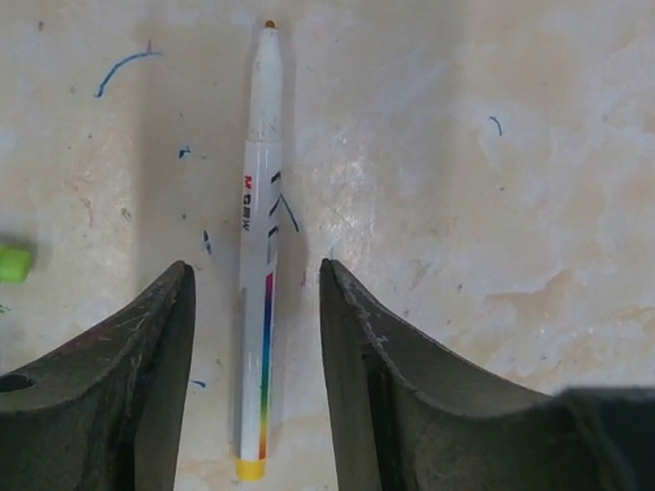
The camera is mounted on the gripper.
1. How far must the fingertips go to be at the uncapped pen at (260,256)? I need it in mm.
15 millimeters.
